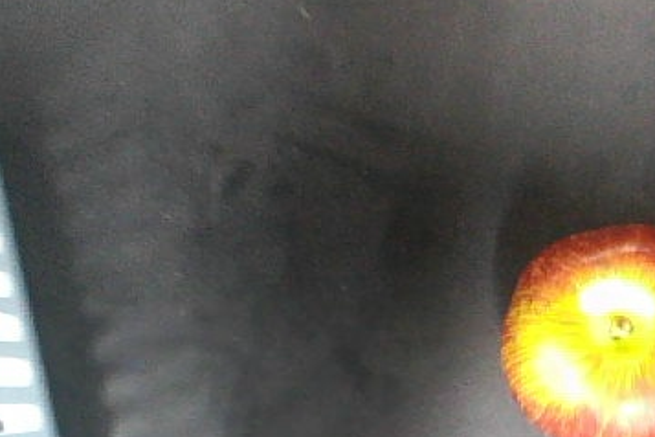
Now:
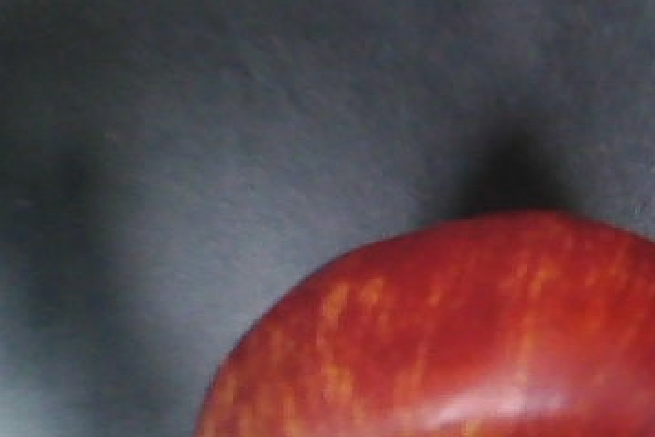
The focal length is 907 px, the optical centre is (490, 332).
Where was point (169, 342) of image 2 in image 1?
[440, 312]
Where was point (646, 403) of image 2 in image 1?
out of view
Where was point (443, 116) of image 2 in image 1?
[578, 221]
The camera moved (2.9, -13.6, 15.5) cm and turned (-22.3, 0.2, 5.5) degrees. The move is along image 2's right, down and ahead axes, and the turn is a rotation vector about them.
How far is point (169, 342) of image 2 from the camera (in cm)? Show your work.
In image 1: (440, 312)
Lens distortion: small
Without the rotation = (440, 312) rotated by (22.3, -0.2, -5.5) degrees = (412, -57)
Parallax in y = -57 - 342 = -399 px
Pixels from centre = -57 - 332 = -389 px
Depth = (focal length * move down - pixels from centre * move ahead) / parallax = (907 * (-13.6) - (-389) * 15.5) / (-399) = (-12335.2 - (-6029.5)) / (-399) = -6305.7 / (-399) = 15.8 cm
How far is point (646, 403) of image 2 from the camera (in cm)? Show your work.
In image 1: out of view, so can't triangulate
Depth by eye ≈ 8.2 cm
